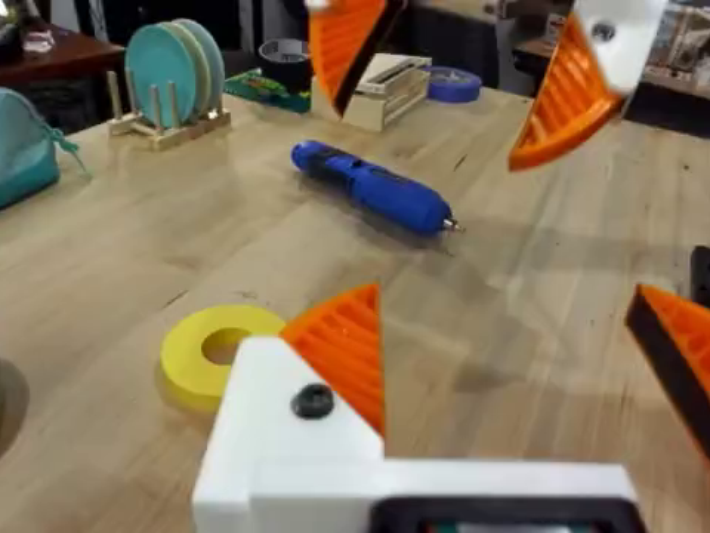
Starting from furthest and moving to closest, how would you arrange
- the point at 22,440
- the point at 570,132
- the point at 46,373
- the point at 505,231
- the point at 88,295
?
1. the point at 505,231
2. the point at 88,295
3. the point at 46,373
4. the point at 22,440
5. the point at 570,132

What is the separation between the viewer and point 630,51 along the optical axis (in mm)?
240

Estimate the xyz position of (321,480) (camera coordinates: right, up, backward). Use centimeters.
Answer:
(-0.6, -3.9, -9.9)

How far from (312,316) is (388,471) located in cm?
7.5

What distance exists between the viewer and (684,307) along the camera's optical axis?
0.173 m

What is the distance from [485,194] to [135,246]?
14.60 inches

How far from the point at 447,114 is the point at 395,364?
53.8 cm

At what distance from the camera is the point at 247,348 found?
149mm

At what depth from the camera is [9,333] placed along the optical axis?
394mm

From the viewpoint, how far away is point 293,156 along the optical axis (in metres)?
0.621

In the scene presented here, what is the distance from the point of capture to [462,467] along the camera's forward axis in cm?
10.0

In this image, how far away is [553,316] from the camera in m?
0.440

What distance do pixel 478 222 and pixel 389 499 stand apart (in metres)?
0.484

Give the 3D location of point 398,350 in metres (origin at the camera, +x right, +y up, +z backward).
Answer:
(0.033, -0.062, -0.399)

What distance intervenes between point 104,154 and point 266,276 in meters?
0.309

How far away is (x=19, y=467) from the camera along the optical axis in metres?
0.310

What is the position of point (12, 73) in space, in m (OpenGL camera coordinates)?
(-0.732, 0.413, -1.195)

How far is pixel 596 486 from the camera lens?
0.098m

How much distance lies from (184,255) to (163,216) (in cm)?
7.4

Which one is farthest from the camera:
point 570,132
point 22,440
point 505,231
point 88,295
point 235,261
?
point 505,231

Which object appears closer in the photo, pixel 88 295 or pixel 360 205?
pixel 88 295

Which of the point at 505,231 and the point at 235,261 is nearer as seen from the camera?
the point at 235,261

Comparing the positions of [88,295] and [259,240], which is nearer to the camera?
[88,295]
